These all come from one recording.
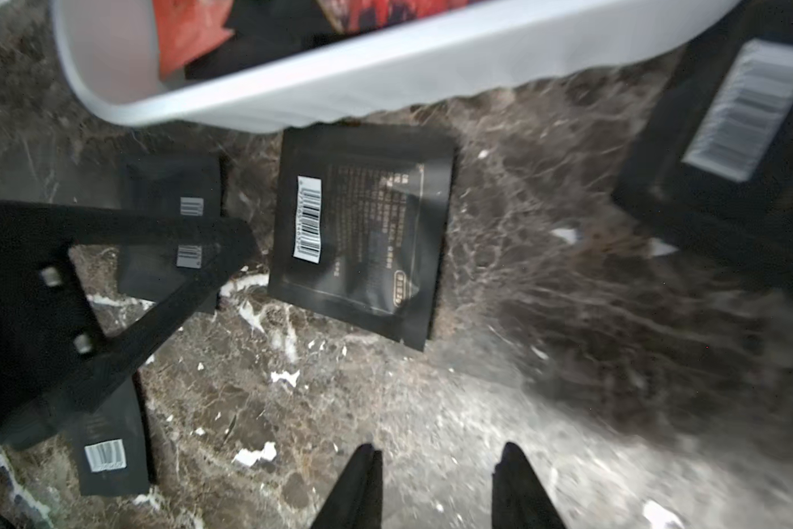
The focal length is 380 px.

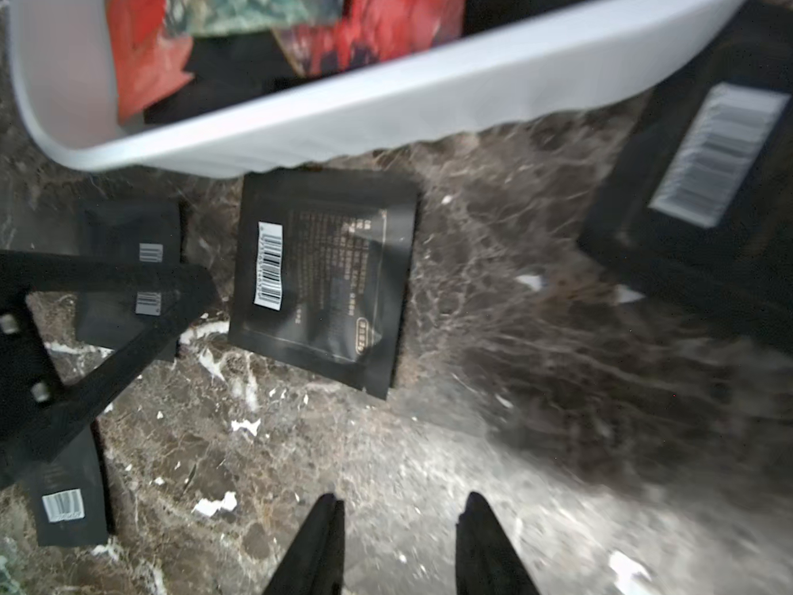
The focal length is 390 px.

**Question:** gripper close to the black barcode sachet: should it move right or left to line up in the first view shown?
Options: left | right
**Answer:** right

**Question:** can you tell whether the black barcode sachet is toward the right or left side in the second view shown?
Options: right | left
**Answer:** right

